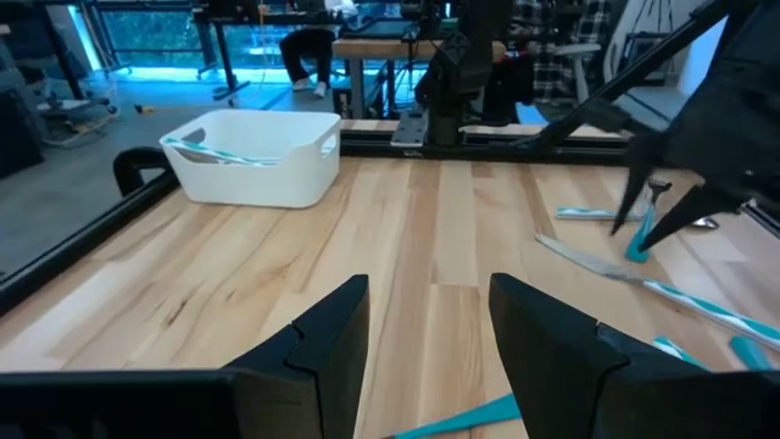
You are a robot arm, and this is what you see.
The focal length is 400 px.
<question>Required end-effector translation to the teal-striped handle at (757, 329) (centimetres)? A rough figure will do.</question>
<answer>28cm right, 13cm down, 17cm forward</answer>
